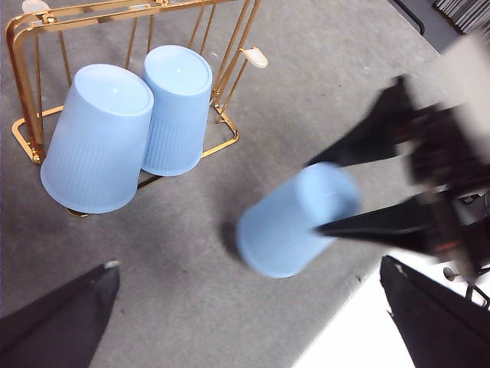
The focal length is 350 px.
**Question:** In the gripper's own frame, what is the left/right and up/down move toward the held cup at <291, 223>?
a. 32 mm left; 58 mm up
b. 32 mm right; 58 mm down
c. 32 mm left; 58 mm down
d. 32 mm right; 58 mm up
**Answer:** b

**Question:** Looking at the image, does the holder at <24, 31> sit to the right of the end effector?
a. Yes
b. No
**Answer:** b

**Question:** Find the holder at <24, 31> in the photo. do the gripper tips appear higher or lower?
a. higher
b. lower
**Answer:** b

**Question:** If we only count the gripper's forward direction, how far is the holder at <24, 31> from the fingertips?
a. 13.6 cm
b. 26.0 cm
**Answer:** a

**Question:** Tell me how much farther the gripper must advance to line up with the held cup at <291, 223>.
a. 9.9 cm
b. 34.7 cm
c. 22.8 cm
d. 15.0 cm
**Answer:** d

